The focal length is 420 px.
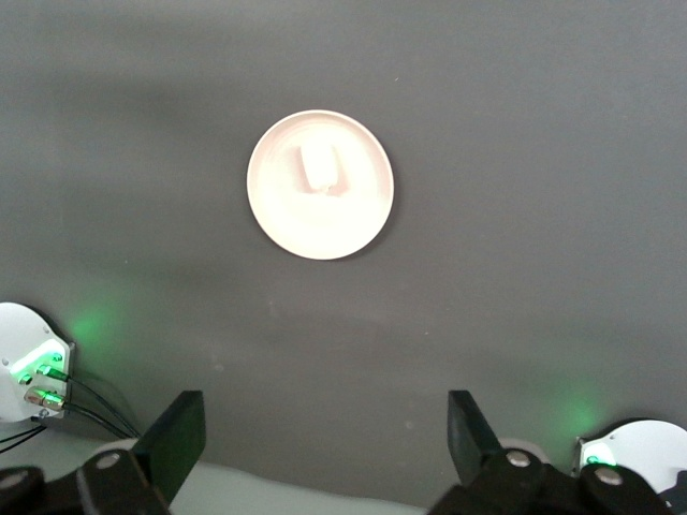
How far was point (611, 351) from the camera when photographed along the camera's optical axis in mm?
591

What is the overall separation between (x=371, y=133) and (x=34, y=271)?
1.946 ft

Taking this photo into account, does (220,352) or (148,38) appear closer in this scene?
(148,38)

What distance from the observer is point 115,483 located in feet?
0.315

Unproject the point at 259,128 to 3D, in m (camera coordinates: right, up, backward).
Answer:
(-0.118, 0.178, -0.562)

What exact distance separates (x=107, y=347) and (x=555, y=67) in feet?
2.589

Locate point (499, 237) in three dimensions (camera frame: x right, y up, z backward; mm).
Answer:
(208, 29, -563)

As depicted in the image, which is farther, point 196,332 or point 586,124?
point 196,332

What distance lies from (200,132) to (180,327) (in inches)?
12.25

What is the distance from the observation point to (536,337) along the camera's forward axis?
1.965ft

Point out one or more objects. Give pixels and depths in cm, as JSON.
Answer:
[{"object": "plate", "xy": [280, 227], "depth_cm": 58.6}]

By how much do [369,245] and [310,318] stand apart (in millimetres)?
148

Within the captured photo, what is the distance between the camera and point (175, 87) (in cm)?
56.0

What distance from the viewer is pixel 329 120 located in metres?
0.537

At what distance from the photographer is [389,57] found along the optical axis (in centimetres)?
51.5

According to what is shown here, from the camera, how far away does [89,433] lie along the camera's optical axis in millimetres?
772

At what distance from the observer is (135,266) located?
65.0 cm

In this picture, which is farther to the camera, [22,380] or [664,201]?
[22,380]
